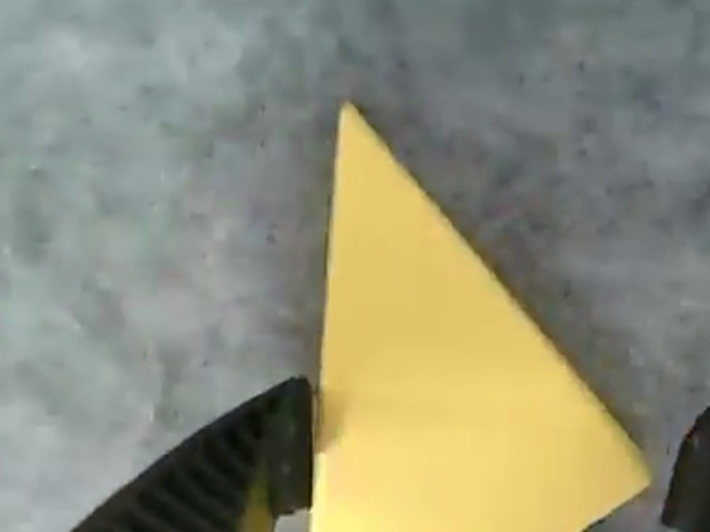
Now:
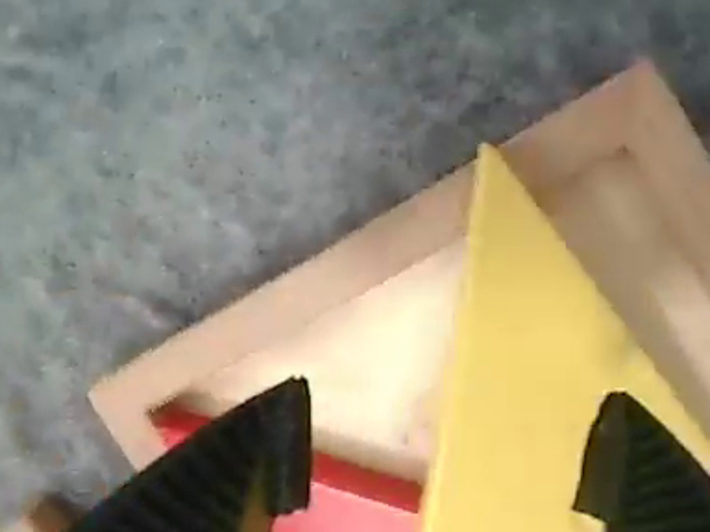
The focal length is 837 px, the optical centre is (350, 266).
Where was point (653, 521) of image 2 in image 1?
on the gripper
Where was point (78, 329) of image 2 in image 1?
out of view
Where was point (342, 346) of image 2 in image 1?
out of view
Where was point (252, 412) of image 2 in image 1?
on the gripper
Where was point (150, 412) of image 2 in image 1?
out of view
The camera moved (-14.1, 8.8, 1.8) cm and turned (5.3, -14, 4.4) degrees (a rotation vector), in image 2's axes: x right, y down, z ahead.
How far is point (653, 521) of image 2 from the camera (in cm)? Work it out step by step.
Same point in image 1: it moves with the camera, so can't triangulate
Depth ~ 9.7 cm
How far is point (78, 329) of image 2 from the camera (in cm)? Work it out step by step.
Same point in image 1: out of view, so can't triangulate
Depth ~ 18.5 cm
